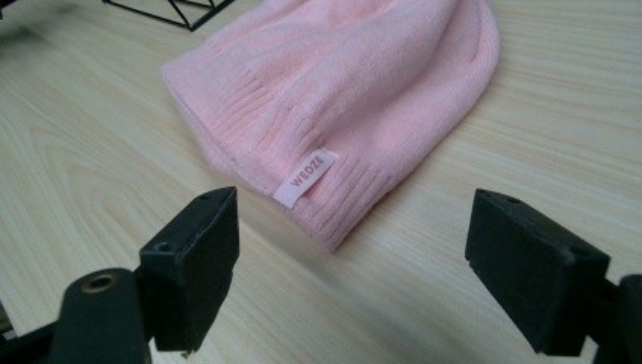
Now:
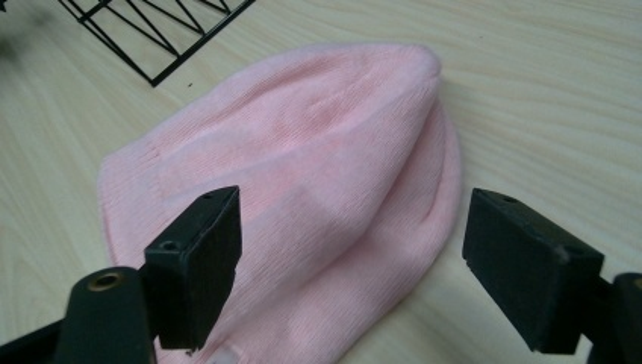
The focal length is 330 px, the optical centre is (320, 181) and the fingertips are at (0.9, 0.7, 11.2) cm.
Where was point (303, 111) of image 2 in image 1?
[354, 1]
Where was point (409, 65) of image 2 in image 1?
out of view
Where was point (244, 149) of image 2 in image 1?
[305, 31]
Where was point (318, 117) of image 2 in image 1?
[367, 5]
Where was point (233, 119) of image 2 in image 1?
[289, 17]
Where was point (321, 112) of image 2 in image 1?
[370, 2]
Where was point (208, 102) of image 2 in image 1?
[264, 6]
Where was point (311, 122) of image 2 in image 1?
[361, 9]
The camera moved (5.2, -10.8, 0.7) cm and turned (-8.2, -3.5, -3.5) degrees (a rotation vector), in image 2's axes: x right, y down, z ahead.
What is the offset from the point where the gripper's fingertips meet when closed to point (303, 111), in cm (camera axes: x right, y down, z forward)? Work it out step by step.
In image 1: (354, 1)
Lens distortion: small
With the camera's turn undone = (354, 1) rotated by (8.2, 3.5, 3.5) degrees = (393, -65)
Disparity in y = -65 - 111 = -176 px
Pixels from centre = -65 - 181 = -246 px
Depth = (focal length × move down - pixels from centre × move ahead) / disparity = (330 × (-10.8) - (-246) × 0.7) / (-176) = (-3564 - (-172.2)) / (-176) = -3391.8 / (-176) = 19.3 cm
Right of the camera = (x - centre x) × depth / focal length = (303 - 320) × 19.3 / 330 = -1.0 cm
Down from the camera = (y - centre y) × depth / focal length = (111 - 181) × 19.3 / 330 = -4.1 cm
From the fingertips = (right, down, depth) - fingertips = (-1.0, -4.1, 19.3) - (0.9, 0.7, 11.2) = (-1.9, -4.8, 8.1) cm
Between the fingers? no
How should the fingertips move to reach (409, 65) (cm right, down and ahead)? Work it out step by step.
In image 1: out of view, so can't triangulate
Depth by eye ≈ 17.6 cm
Right of the camera = (x - centre x) × depth / focal length = (409 - 320) × 17.6 / 330 = 4.7 cm
Down from the camera = (y - centre y) × depth / focal length = (65 - 181) × 17.6 / 330 = -6.2 cm
From the fingertips = (right, down, depth) - fingertips = (4.7, -6.2, 17.6) - (0.9, 0.7, 11.2) = (3.8, -6.9, 6.4) cm
Between the fingers? no
